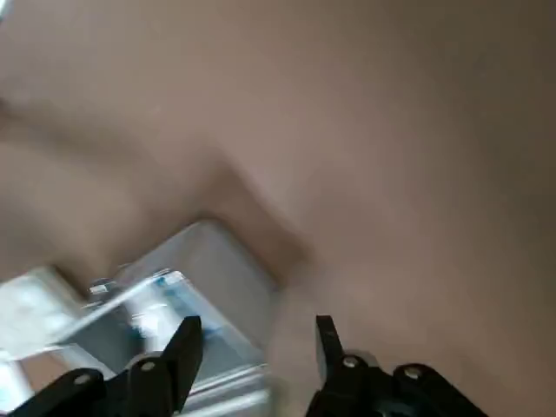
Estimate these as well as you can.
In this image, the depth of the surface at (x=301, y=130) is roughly 0.362m.
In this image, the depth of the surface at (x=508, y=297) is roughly 0.417m.
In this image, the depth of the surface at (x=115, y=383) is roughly 0.108m.
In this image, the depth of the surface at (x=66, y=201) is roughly 0.470m.
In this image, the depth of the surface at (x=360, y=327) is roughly 0.488m.
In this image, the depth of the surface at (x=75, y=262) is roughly 0.528m.
